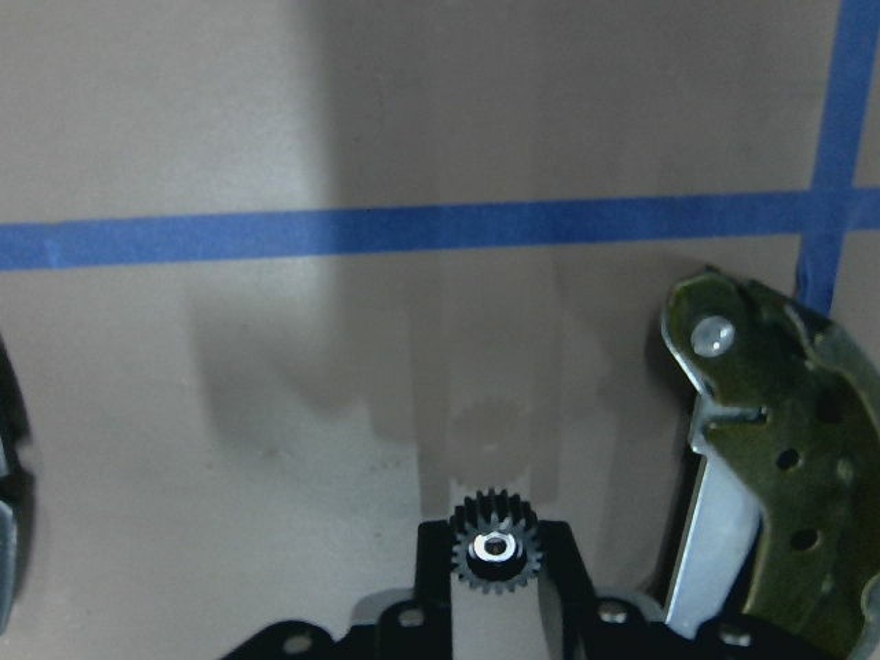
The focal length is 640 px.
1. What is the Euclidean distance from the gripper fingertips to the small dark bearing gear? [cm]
Roughly 1.7cm
